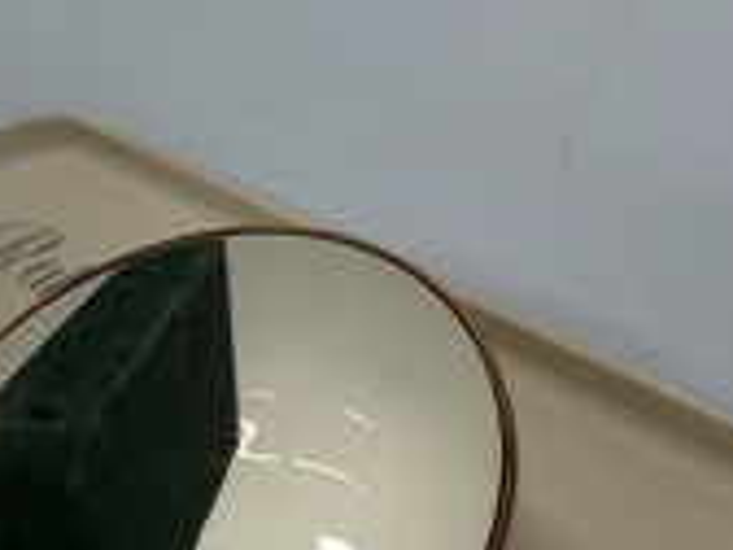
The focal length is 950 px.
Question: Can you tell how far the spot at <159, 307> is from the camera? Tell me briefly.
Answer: Around 3.5 inches.

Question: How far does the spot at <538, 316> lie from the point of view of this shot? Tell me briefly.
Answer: Looks like 9.8 inches.

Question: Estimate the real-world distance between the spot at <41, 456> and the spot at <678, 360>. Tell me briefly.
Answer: 7.4 inches or so.

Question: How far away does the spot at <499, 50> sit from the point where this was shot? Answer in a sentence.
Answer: The camera is 12.9 inches from the spot at <499, 50>.

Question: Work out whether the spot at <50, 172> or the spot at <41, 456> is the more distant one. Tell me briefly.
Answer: The spot at <50, 172>, I'd say.

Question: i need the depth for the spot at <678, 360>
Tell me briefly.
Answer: Looks like 9.0 inches.

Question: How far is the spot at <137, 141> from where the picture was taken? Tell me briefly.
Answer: Depth: 12.8 inches.

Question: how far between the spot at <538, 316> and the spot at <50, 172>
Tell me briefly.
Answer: Straight line: 7.3 inches.

